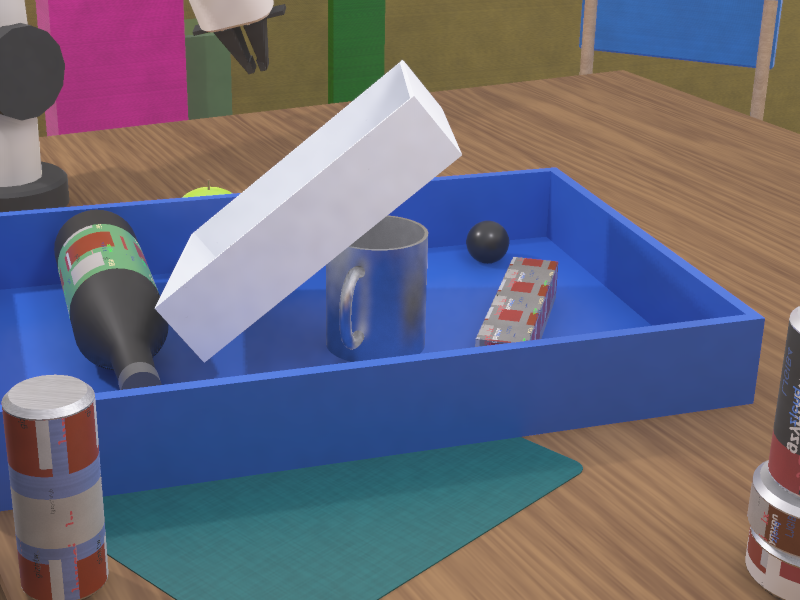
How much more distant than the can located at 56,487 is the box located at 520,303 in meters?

That's about 0.375 m.

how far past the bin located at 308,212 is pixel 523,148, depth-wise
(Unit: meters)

0.728 m farther.

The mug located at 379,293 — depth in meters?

It's roughly 1.104 m from the lens.

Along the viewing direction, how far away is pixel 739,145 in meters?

Roughly 1.762 m from the viewpoint.

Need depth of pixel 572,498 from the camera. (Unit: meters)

Somewhere near 0.949 m.

